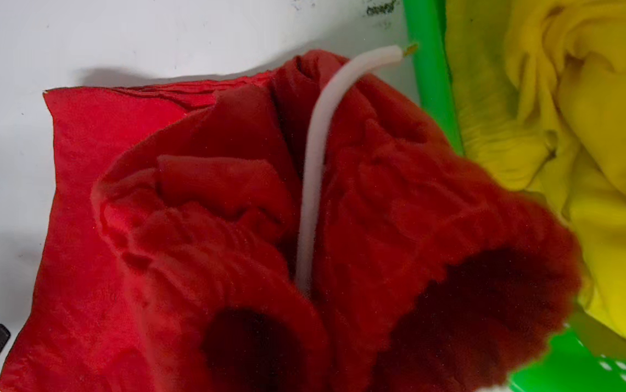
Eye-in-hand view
So how far away from us is pixel (331, 388) in this picture?
a. 7.1 cm b. 10.3 cm
Answer:
a
Tell me if pixel (26, 351) is beyond 20 cm from the camera.
a. No b. Yes
Answer:
b
Which is nearer to us in this shot, pixel (478, 90) or pixel (90, 108)?
a. pixel (478, 90) b. pixel (90, 108)
Answer:
a
